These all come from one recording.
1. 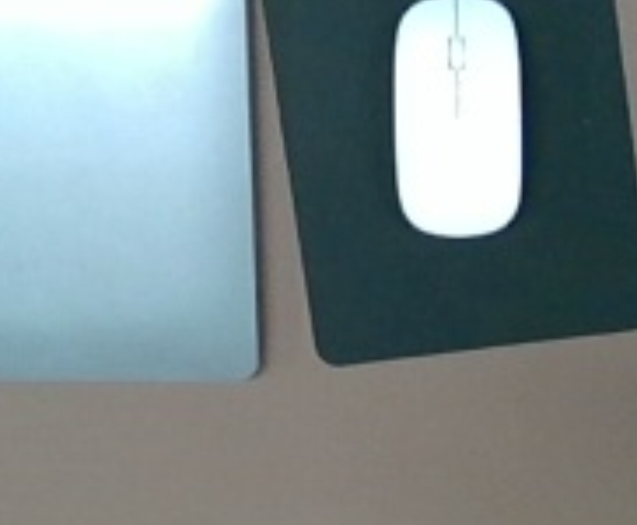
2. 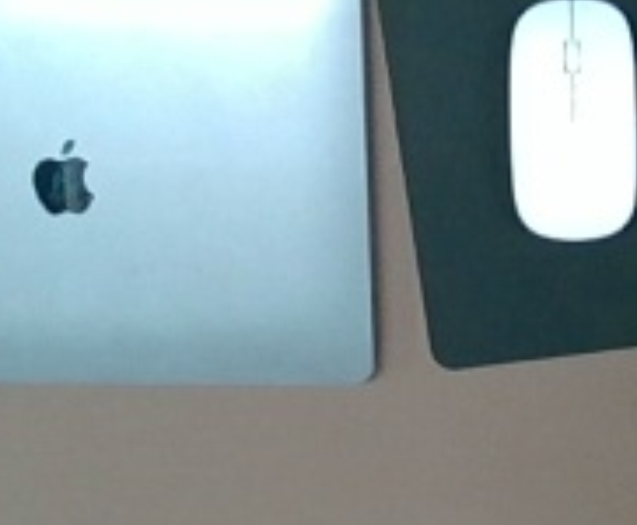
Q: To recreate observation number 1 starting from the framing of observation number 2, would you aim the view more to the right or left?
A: Right.
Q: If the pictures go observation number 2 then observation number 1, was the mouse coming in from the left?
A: No.
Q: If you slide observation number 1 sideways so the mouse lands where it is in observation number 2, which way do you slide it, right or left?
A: Right.
